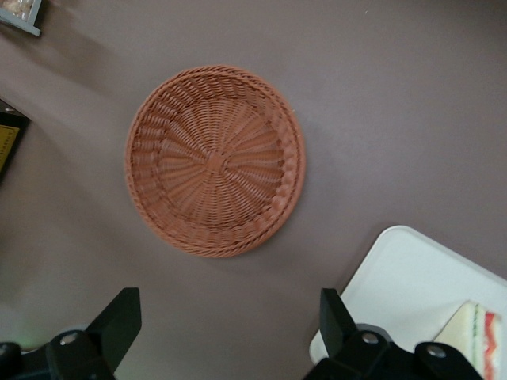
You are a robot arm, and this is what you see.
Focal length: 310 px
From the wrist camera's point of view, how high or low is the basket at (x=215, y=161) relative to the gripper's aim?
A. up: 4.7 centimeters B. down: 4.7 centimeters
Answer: A
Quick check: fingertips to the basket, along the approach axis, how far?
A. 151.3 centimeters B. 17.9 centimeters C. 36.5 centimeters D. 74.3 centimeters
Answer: C
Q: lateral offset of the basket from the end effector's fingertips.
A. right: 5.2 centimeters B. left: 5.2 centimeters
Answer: B
